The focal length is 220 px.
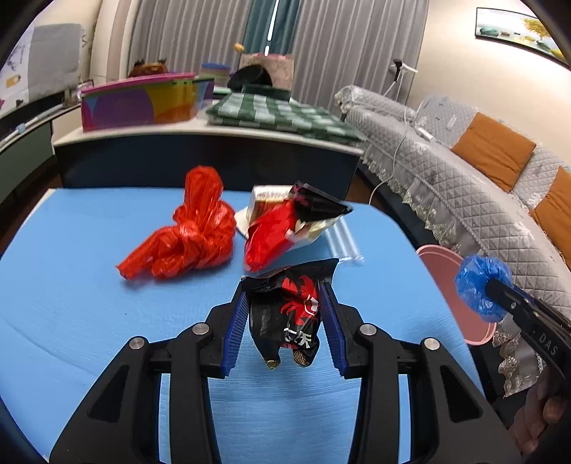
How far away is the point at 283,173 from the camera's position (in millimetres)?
340

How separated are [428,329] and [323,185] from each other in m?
0.276

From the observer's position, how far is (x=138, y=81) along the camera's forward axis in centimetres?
22.3

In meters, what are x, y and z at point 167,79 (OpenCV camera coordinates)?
(-0.180, -0.234, 0.238)

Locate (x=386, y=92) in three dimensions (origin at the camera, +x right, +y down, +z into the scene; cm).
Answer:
(101.0, -140.4, 170.9)

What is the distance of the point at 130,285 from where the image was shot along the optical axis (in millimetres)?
182

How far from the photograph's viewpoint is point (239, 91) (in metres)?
0.579

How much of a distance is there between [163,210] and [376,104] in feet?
5.803

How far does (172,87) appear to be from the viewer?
0.251 metres

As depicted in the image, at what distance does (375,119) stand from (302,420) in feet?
4.579

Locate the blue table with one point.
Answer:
(71, 303)

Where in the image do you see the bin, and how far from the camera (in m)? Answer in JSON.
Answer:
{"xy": [439, 261], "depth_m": 0.419}

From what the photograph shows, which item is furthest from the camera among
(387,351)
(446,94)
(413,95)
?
(413,95)

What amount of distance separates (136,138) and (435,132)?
1.861 meters

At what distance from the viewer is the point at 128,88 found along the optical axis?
22.6 cm

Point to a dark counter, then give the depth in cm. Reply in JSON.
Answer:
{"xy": [200, 157], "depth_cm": 30.2}

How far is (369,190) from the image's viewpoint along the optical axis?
1220 mm

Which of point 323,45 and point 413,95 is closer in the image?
point 323,45

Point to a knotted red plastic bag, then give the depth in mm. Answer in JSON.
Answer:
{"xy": [186, 236], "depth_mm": 188}

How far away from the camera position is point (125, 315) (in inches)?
6.19

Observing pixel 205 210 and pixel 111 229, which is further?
pixel 111 229
